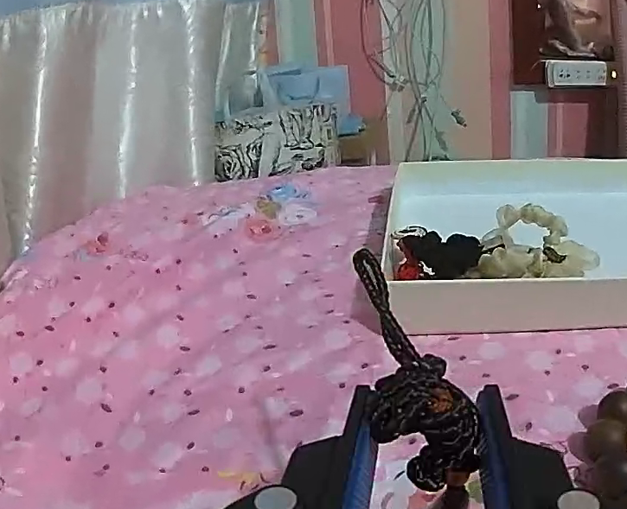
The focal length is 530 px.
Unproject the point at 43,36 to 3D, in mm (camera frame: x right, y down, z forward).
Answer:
(-289, -220, 469)

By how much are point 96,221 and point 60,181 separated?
0.073 m

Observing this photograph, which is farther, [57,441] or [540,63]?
[540,63]

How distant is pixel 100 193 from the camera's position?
2.075 ft

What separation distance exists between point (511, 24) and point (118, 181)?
902mm

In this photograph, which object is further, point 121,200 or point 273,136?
point 273,136

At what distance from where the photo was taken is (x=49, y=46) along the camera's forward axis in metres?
0.479

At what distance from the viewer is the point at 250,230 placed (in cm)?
45.0

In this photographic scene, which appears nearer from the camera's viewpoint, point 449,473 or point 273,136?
point 449,473

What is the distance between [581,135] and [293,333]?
109.7 centimetres

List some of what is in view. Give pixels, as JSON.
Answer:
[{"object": "dark braided cord charm", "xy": [426, 422]}]

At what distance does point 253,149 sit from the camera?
83.7 cm

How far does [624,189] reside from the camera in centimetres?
45.1

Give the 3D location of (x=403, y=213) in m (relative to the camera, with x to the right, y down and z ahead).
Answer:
(0.078, -0.036, 0.460)

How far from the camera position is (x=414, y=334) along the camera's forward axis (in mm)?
293

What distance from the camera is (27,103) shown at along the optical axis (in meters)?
0.483

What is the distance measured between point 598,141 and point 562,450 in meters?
1.157

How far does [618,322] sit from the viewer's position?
0.265m
